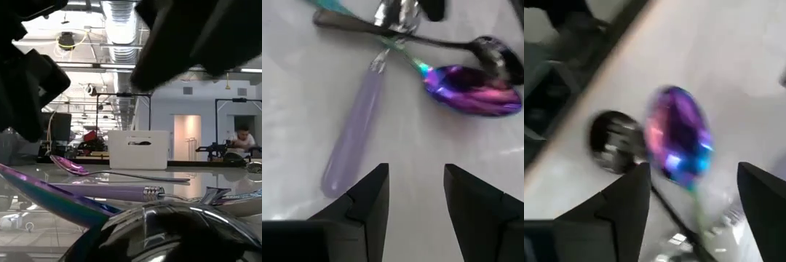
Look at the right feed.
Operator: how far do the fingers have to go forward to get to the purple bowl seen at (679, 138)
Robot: 0.017 m
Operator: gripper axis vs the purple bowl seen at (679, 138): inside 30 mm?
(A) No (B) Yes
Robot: (B) Yes
